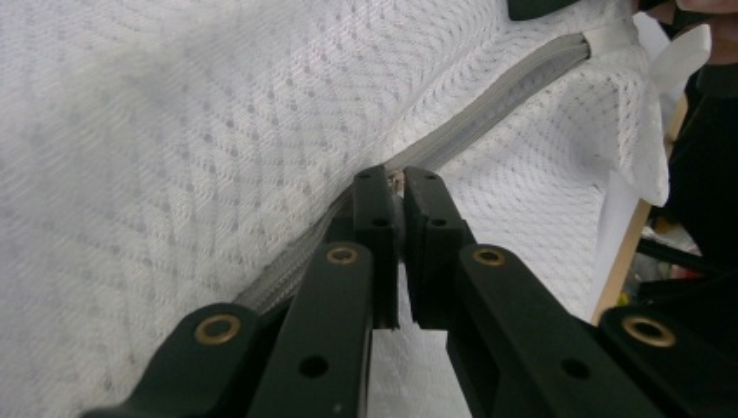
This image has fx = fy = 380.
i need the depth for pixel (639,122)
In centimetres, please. about 14.9 cm
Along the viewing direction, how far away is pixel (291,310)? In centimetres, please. about 6.1 cm
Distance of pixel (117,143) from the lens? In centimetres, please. about 9.6 cm
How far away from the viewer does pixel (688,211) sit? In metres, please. about 1.484 m
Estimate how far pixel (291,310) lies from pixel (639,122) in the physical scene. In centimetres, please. about 15.8 cm
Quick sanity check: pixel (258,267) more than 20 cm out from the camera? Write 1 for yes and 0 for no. 0
